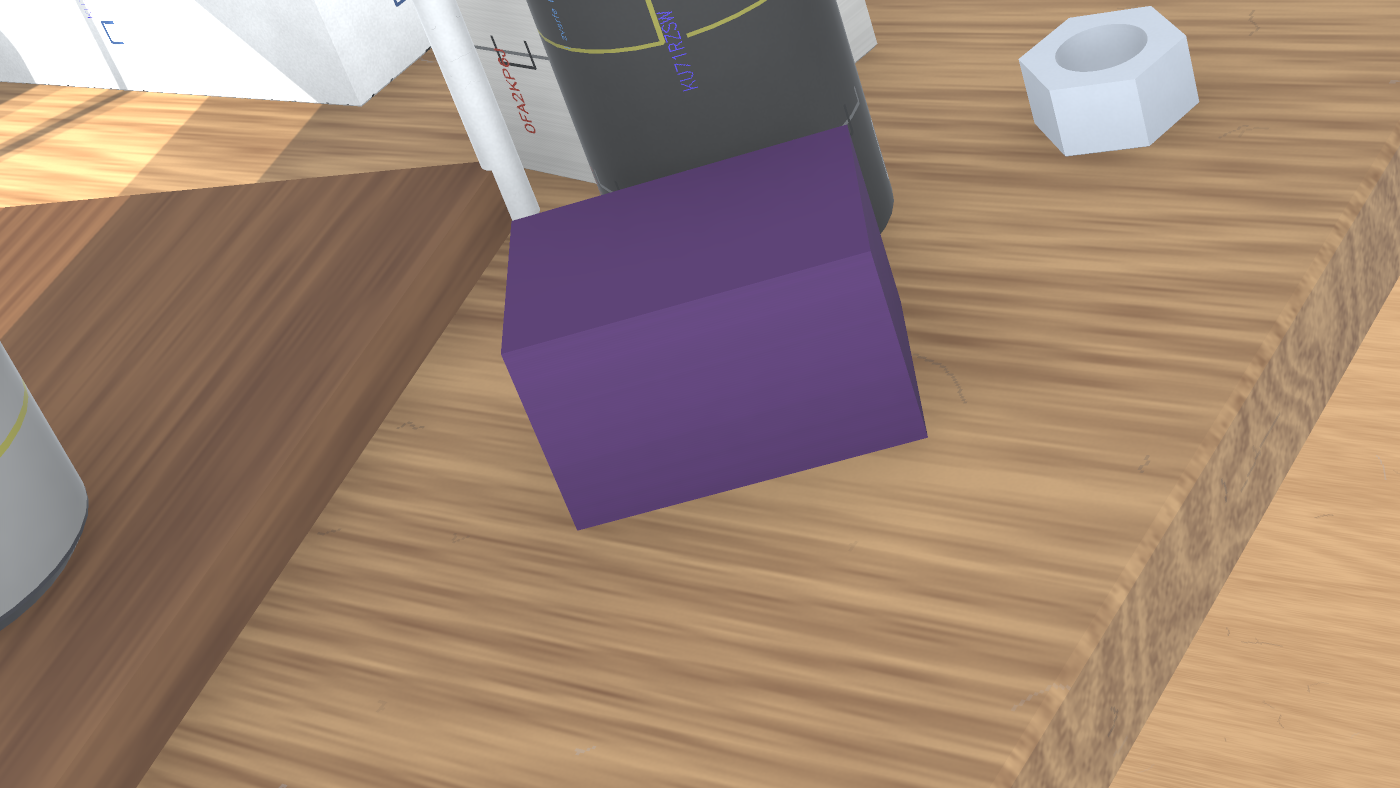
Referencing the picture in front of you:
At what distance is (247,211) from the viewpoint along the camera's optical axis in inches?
21.61

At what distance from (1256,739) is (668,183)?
0.772 m

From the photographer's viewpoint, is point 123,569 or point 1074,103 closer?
point 123,569

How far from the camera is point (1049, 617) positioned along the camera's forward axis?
14.47 inches

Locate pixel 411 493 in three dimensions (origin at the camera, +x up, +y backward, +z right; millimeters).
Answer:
(-21, -455, -59)

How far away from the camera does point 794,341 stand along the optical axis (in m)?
0.404

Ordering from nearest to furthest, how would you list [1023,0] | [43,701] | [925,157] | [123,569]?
1. [43,701]
2. [123,569]
3. [925,157]
4. [1023,0]

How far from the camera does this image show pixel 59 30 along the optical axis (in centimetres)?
68.2

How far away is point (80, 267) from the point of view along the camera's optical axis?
0.552 metres

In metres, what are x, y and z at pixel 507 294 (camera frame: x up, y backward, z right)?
(0.019, -0.421, -0.037)

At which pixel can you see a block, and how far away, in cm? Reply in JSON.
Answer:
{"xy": [709, 330], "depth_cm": 40.2}

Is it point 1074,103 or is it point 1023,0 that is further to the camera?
point 1023,0

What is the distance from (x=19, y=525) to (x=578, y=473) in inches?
4.27

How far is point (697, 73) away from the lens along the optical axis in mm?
431

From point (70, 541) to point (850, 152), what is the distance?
0.172 metres

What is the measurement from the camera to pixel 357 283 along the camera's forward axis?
0.501m

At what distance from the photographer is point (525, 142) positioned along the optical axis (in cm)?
54.9

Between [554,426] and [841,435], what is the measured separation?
54mm
